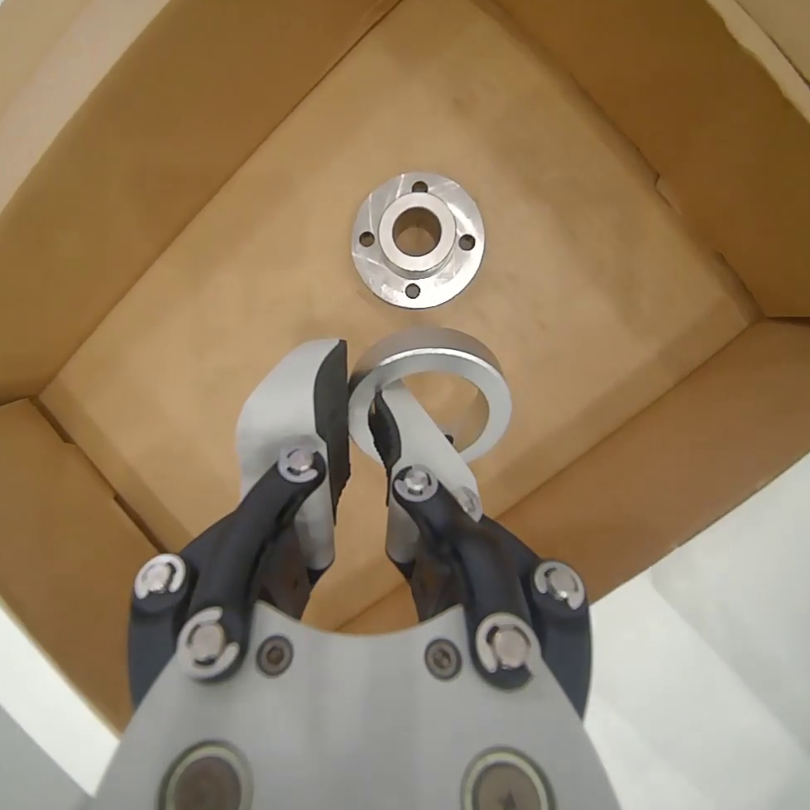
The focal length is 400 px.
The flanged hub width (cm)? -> 5.6 centimeters
